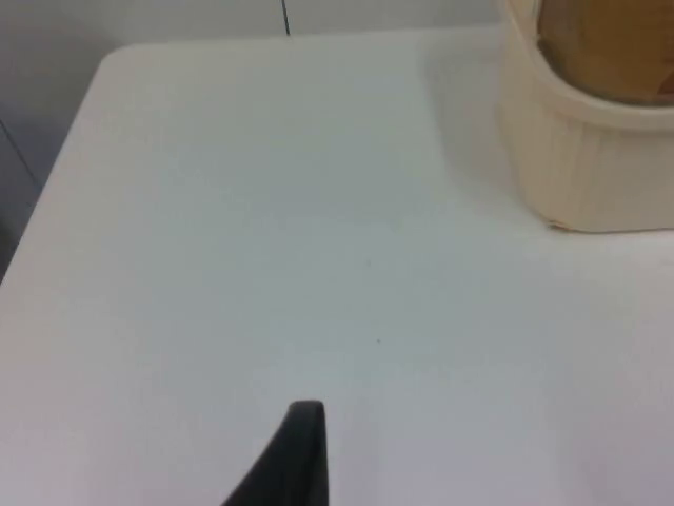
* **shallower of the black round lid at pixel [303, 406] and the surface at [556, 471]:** not in view
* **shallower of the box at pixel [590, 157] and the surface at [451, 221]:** the box at pixel [590, 157]
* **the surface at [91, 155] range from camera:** 0.63m
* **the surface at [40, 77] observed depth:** 0.81m
